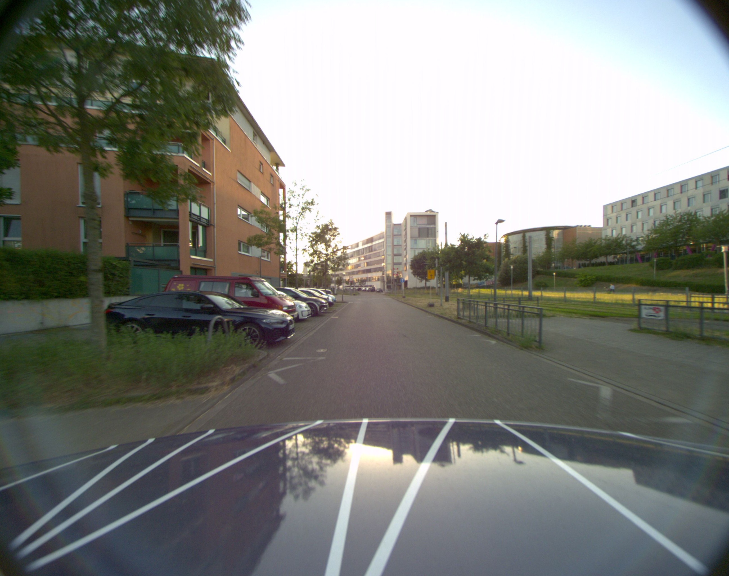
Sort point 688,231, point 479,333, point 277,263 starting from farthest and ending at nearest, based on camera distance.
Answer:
1. point 688,231
2. point 277,263
3. point 479,333

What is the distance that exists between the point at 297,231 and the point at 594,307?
19.1 m

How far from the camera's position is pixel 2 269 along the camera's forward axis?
7007 millimetres

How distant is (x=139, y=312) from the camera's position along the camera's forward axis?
20.9ft

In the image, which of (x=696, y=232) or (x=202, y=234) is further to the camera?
(x=696, y=232)

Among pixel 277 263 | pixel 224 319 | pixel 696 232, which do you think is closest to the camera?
pixel 224 319

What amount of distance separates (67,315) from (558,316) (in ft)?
63.7

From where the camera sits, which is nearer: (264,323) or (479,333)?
(264,323)

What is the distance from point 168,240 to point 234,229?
4.41 m

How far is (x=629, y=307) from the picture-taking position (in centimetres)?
1597

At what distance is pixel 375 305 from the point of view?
2398cm

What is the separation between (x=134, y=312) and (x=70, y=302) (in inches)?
198

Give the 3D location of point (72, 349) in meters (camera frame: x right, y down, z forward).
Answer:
(-5.44, 1.08, 4.75)

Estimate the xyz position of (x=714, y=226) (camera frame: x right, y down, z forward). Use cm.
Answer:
(6497, -1203, 4777)

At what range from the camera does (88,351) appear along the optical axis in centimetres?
493

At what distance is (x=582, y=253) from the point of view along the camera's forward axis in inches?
2936

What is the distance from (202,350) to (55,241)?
15981 millimetres

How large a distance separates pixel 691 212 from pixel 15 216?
362ft

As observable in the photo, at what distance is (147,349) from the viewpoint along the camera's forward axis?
15.4ft

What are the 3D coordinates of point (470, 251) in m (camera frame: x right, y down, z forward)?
(6.53, -2.44, 16.02)

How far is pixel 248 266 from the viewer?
72.0 feet

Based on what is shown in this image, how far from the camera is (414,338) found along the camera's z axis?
8.48 meters
